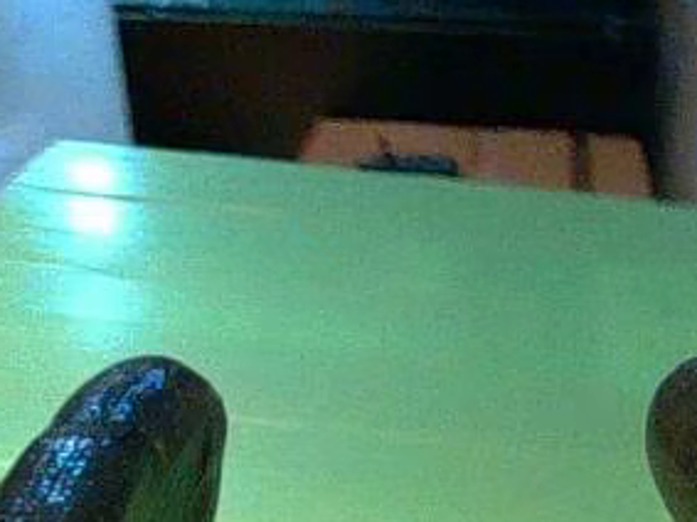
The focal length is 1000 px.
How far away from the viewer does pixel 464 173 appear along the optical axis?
832 mm

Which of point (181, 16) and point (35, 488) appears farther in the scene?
point (181, 16)

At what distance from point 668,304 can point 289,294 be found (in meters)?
0.18

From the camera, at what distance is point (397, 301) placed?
0.48 m

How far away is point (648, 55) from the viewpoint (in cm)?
86.5

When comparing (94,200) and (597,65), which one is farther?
(597,65)

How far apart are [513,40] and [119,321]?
52.7cm

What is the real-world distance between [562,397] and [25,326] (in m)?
0.25

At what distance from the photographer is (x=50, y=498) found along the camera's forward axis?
0.07m

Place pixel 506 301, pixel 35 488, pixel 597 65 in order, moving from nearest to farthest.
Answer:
1. pixel 35 488
2. pixel 506 301
3. pixel 597 65

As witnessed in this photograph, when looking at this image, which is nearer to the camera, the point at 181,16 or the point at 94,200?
the point at 94,200

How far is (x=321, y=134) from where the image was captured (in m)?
0.90

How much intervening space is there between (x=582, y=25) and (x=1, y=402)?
24.81 inches

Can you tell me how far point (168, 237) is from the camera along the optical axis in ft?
1.76

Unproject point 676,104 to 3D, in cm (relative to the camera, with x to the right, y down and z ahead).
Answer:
(26.9, -12.7, 82.0)

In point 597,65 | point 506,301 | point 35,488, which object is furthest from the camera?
point 597,65

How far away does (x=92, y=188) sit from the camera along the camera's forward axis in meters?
0.58

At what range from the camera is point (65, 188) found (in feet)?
1.92

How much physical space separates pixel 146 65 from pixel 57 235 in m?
0.43

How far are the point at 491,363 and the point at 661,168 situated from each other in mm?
474

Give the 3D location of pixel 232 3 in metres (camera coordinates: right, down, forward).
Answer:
(-0.104, -0.231, 0.925)

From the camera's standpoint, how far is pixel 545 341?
1.486ft

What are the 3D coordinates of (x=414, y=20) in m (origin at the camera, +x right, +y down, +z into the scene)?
(0.059, -0.208, 0.890)
